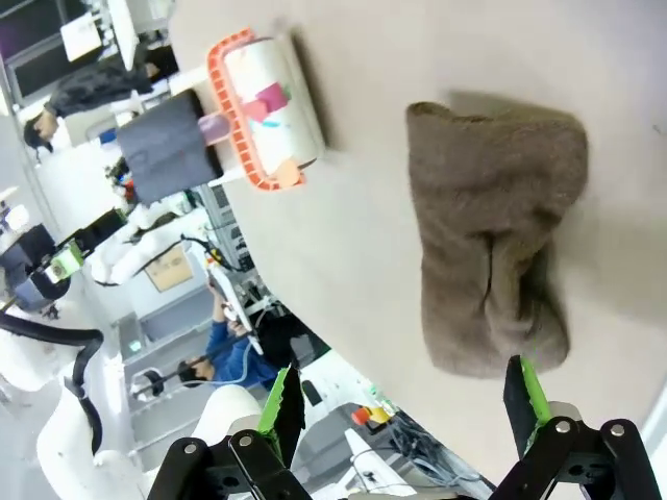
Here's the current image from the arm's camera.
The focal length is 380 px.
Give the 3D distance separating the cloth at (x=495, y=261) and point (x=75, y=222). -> 5.543 m
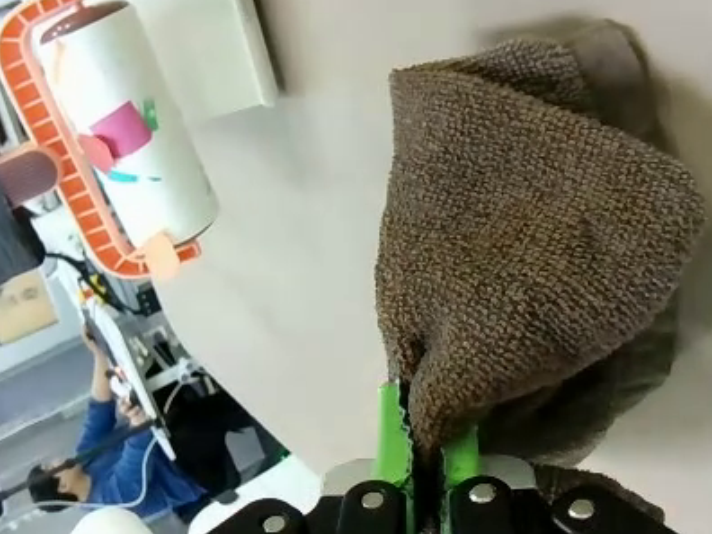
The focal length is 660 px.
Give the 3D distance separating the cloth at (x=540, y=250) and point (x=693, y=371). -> 0.094 m
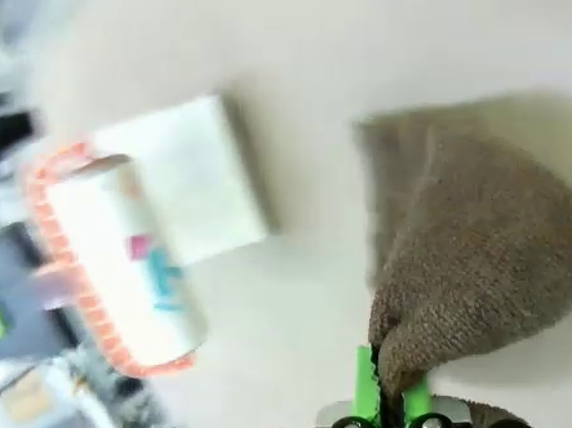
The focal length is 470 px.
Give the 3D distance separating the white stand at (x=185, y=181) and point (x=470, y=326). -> 0.210 m
